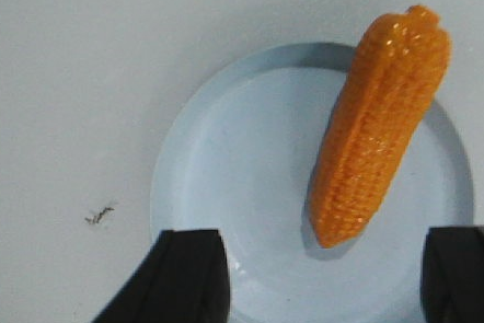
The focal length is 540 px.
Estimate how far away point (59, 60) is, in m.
0.33
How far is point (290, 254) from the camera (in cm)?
31.8
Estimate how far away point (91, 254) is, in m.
0.32
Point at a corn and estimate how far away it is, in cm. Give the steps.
Pixel: (402, 54)
Endpoints: (334, 108), (408, 143)
Size in the image = sqrt((408 - 334)^2 + (143 - 108)^2) = 82 px
Actual size: about 4.1 cm
Depth = focal length * actual size / size in the image = 540 * 4.1 / 82 = 27.0 cm
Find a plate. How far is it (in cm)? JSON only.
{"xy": [314, 309], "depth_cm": 31.6}
